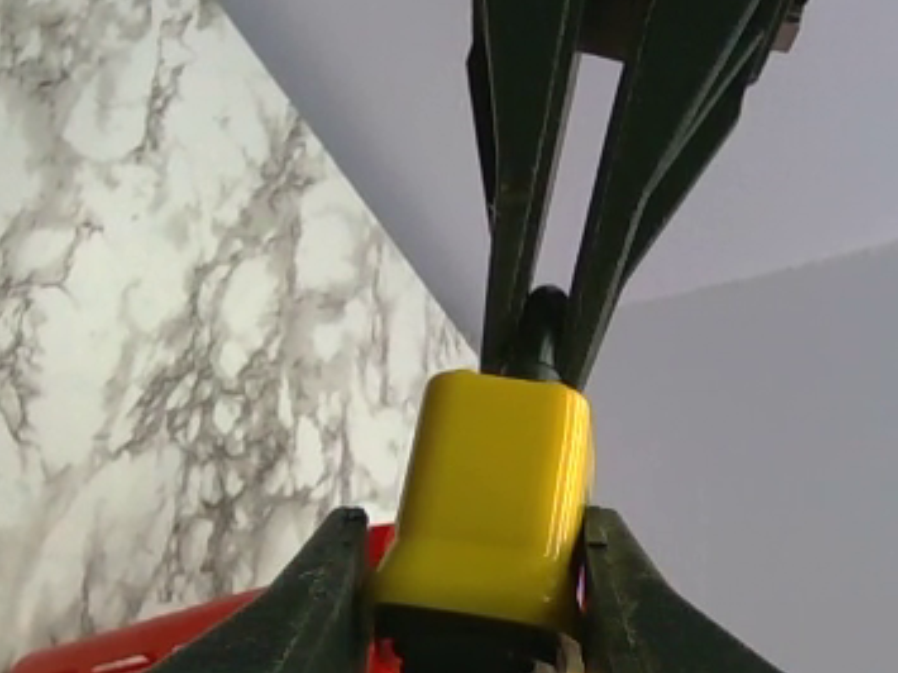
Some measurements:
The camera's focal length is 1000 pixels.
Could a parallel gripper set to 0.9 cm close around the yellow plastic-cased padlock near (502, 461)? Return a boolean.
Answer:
false
